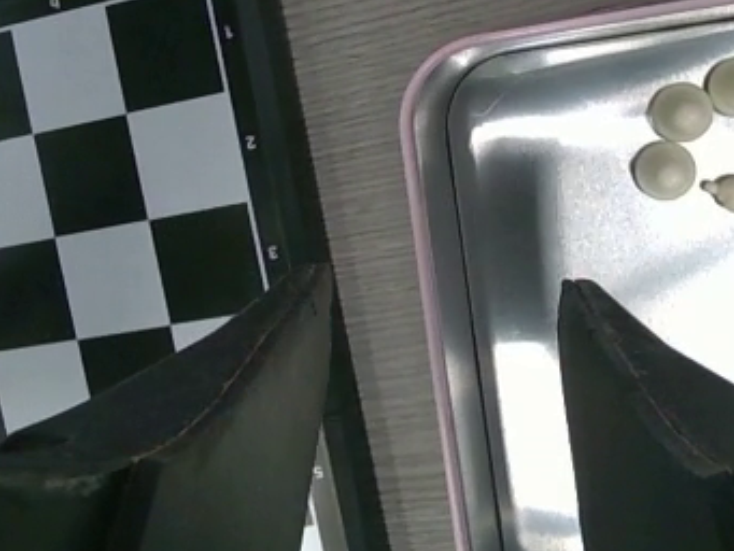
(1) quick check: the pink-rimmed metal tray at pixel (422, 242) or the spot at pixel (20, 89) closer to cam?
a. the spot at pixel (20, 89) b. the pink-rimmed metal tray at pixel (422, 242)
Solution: b.
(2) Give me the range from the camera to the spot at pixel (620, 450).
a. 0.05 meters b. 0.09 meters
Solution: b.
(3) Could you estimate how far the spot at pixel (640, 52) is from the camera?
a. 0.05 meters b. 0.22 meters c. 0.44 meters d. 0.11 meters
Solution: b.
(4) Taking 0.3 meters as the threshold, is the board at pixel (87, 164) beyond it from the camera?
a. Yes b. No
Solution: b.
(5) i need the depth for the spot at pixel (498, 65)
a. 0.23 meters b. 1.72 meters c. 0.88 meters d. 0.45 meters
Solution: a.
